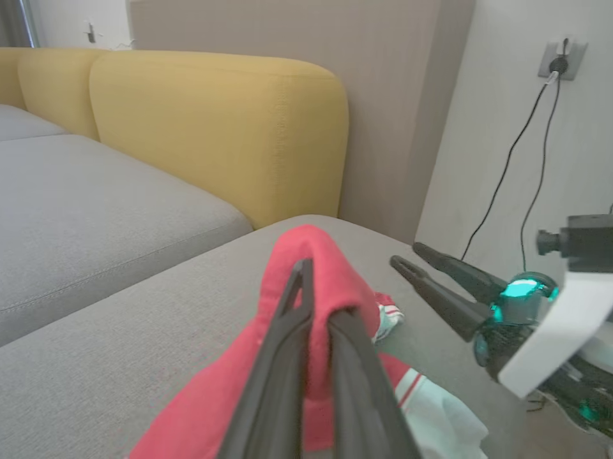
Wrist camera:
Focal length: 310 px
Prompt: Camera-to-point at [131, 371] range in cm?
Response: 32.0 cm

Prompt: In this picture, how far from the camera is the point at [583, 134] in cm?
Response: 83.3 cm

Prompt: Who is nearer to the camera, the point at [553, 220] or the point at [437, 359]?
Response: The point at [437, 359]

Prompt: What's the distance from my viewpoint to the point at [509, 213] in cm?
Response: 101.1 cm

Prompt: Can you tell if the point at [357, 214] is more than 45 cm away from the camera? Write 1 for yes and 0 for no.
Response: 1

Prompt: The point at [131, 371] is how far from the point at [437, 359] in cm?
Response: 35.0 cm

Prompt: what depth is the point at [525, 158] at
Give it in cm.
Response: 93.7 cm

